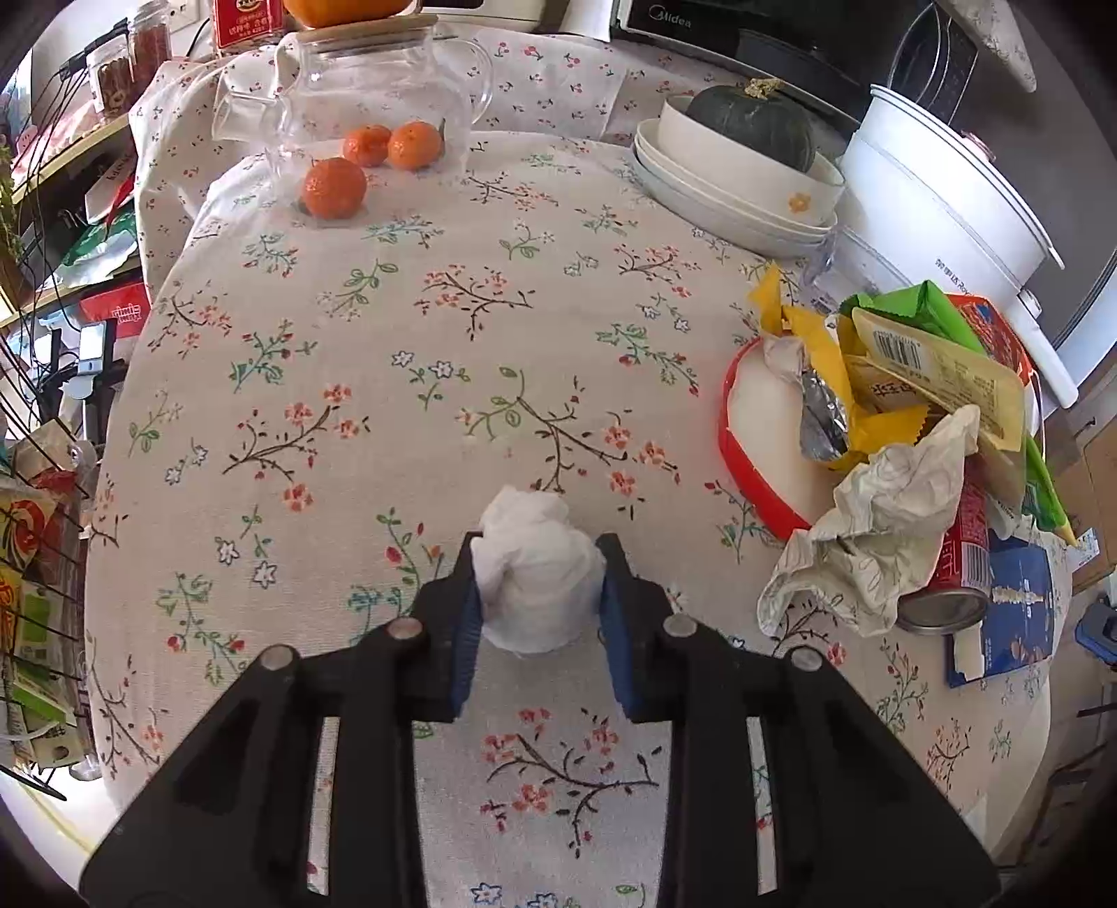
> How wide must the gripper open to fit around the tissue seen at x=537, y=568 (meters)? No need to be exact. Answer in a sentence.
The tissue seen at x=537, y=568 is approximately 0.03 m in width.
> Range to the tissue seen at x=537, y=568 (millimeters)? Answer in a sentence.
Seen from the camera, the tissue seen at x=537, y=568 lies at a depth of 102 mm.
